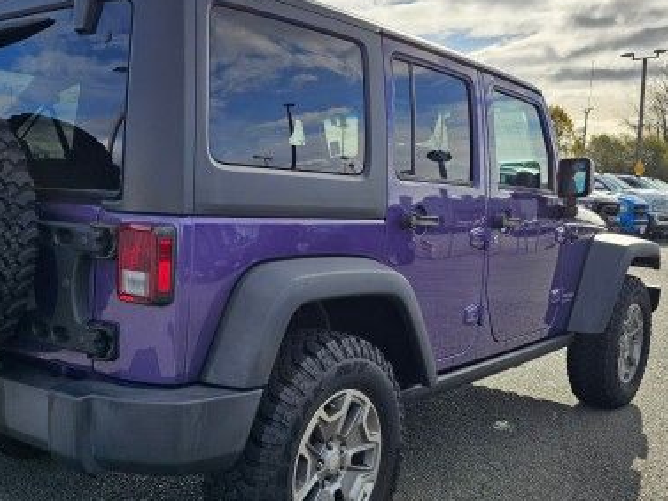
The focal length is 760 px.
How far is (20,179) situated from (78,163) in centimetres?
24

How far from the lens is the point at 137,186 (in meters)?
2.17

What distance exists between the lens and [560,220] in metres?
4.37

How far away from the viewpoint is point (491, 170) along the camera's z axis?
12.2 ft

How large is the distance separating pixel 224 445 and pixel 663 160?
194 feet

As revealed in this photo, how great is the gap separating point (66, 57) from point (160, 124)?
57cm

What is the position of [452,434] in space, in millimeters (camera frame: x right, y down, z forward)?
(638, 1006, 4212)

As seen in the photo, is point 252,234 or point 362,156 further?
point 362,156

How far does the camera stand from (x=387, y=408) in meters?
2.73

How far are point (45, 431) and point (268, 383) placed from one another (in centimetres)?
69

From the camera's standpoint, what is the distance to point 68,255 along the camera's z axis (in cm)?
226

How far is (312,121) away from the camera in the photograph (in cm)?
271

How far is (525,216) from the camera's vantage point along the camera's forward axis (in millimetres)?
4000

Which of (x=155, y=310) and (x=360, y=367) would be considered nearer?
(x=155, y=310)

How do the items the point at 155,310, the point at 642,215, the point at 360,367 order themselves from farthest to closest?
1. the point at 642,215
2. the point at 360,367
3. the point at 155,310

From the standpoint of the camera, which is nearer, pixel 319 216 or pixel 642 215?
pixel 319 216

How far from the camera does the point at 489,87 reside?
3.83 m

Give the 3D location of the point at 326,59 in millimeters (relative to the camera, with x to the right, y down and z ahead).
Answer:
(-30, -696, 2771)

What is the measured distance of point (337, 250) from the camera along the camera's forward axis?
271 centimetres

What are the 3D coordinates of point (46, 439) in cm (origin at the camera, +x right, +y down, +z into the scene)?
(-85, 56, 215)

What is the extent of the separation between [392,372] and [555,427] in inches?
82.2

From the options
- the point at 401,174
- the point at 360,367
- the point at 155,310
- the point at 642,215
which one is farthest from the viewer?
the point at 642,215

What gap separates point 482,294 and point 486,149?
0.69 m
